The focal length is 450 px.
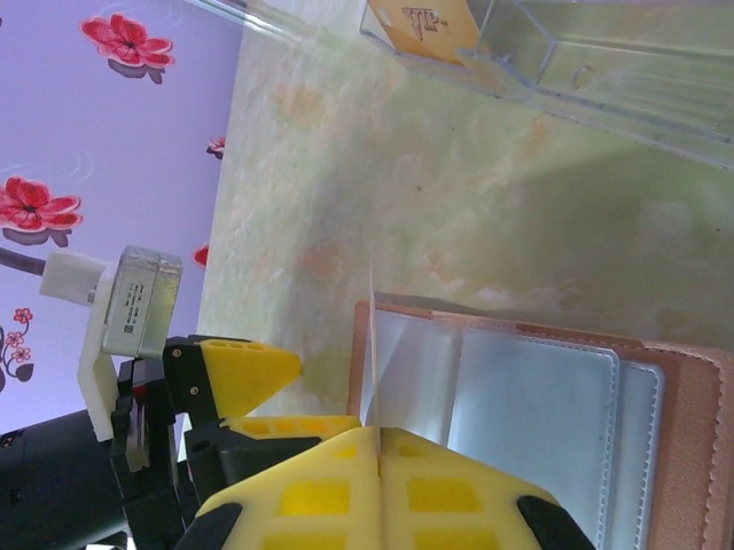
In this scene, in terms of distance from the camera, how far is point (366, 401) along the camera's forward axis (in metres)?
0.219

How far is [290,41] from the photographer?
427mm

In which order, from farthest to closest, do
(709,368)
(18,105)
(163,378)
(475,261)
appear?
(18,105) → (163,378) → (475,261) → (709,368)

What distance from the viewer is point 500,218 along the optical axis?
0.162m

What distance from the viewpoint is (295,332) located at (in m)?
0.310

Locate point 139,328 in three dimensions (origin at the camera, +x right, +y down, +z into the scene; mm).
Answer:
(-91, 21, 176)

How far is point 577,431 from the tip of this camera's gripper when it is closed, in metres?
0.060

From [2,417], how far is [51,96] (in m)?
0.429

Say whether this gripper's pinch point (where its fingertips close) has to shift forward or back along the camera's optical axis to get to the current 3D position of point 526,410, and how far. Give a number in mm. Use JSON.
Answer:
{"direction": "forward", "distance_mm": 41}

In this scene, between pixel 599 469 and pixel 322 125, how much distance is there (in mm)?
280

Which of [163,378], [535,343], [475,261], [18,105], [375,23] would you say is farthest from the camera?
[18,105]

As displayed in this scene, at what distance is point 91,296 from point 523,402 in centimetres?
17.0

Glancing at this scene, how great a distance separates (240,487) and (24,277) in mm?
673

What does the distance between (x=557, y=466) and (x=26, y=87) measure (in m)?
0.755

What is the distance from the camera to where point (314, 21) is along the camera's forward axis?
1.231ft

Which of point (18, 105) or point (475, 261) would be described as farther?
point (18, 105)

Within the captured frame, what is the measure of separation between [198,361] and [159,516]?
0.107 m

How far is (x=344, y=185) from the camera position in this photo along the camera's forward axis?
279mm

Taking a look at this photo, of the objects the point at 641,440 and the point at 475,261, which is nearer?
the point at 641,440

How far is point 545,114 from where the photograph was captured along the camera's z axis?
0.498 feet

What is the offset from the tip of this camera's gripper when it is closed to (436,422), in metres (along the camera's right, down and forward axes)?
(0.024, 0.020, 0.078)

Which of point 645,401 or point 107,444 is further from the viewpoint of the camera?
point 107,444

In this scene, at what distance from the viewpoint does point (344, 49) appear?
0.311 metres

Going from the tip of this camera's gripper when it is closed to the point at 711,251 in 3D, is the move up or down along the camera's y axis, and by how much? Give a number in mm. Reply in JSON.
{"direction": "up", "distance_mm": 42}

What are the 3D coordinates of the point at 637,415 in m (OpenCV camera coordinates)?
(0.065, 0.034, 0.108)

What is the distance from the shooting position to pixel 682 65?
0.376ft

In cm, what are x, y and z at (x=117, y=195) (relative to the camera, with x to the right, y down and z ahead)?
(-36.5, -11.6, 63.9)
